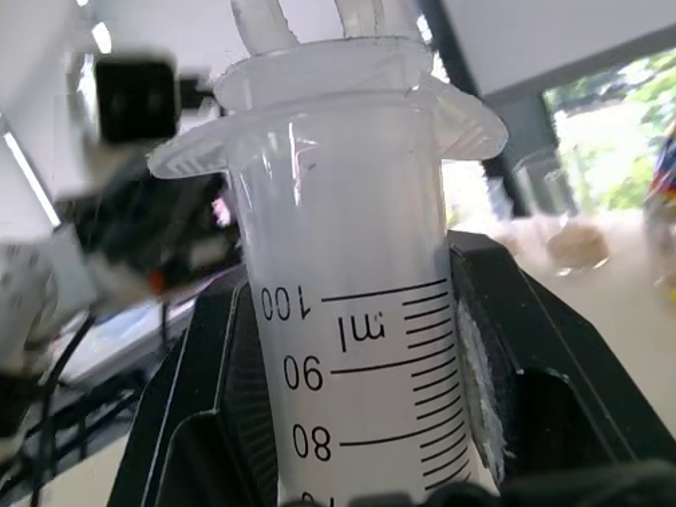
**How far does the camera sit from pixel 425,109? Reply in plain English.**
Along the camera's viewing axis, pixel 425,109 is 3.2 inches out.

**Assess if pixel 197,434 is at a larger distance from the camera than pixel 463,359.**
No

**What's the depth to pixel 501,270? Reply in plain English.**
Measured from the camera, pixel 501,270 is 3.1 inches away.

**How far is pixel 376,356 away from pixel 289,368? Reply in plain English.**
The distance separating pixel 376,356 and pixel 289,368 is roughly 0.5 inches.

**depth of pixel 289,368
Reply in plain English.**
Pixel 289,368 has a depth from the camera of 3.2 inches.

